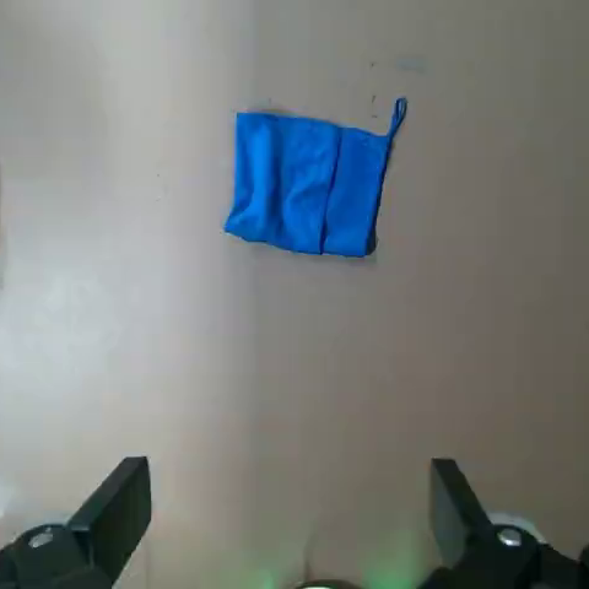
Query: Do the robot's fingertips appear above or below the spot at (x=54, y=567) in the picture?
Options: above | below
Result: above
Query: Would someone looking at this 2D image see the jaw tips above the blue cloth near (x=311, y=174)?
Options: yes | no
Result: no
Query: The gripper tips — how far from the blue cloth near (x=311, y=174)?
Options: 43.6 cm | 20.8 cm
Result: 43.6 cm
